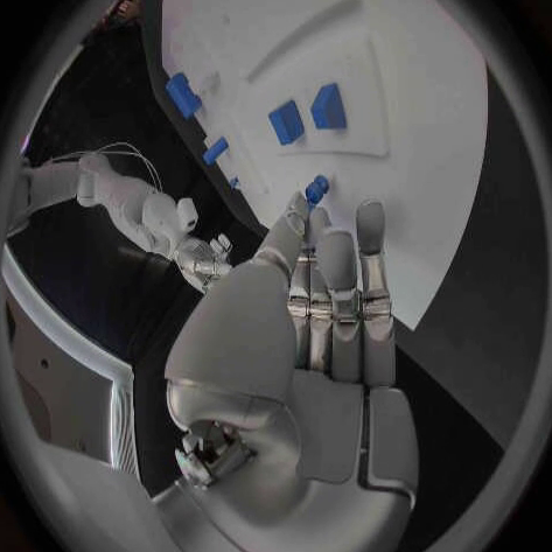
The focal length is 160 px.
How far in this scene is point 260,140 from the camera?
15.0cm

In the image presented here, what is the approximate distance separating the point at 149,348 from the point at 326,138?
5.660 ft

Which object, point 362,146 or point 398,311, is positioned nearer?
point 362,146

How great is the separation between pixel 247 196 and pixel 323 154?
0.25 metres

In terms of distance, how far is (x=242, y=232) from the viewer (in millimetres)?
1097

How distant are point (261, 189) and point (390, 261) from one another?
7.52 inches

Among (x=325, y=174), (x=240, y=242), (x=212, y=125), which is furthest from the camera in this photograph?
(x=240, y=242)

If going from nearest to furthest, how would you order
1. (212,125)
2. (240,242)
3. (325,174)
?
(325,174), (212,125), (240,242)

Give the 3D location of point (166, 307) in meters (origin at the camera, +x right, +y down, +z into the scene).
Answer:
(-1.031, 0.237, 1.257)

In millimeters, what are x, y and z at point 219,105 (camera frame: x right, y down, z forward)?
(-73, -176, 150)

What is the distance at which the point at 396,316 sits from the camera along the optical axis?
0.16m

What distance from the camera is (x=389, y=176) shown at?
76 mm

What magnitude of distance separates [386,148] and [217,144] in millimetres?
207

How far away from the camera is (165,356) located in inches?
37.46

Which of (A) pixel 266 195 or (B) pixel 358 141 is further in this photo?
(A) pixel 266 195

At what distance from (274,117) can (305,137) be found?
0.03 m

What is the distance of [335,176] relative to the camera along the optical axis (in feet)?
0.37

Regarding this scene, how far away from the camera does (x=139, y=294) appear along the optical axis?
43.60 inches

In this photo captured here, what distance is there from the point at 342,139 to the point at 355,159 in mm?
15

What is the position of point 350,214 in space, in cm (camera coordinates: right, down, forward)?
(6.8, -4.5, 12.9)

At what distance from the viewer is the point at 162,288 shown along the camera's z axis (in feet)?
3.98

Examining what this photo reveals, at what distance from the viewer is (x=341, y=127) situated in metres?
0.07

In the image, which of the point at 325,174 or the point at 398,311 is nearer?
the point at 325,174
